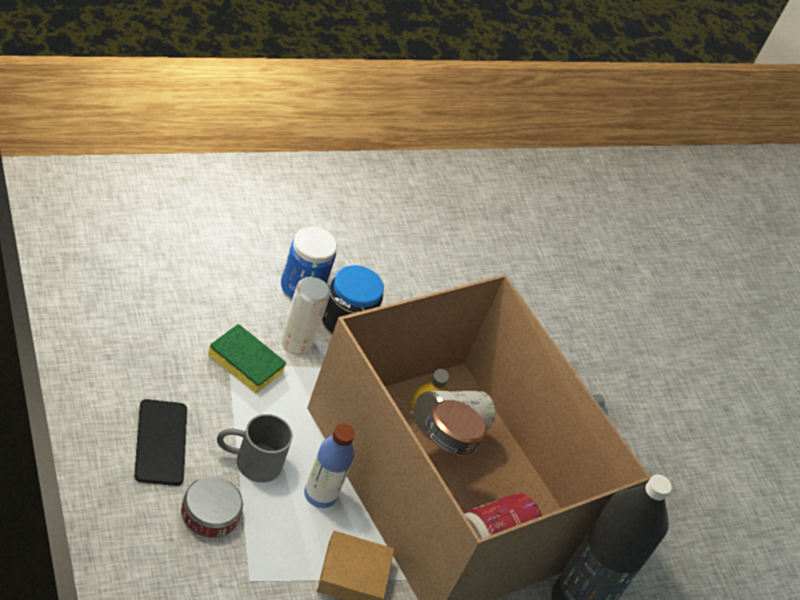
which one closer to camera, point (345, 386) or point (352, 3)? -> point (345, 386)
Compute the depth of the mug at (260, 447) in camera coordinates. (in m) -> approximately 2.11 m
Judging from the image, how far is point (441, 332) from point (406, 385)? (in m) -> approximately 0.12 m
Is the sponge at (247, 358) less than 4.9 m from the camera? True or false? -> true
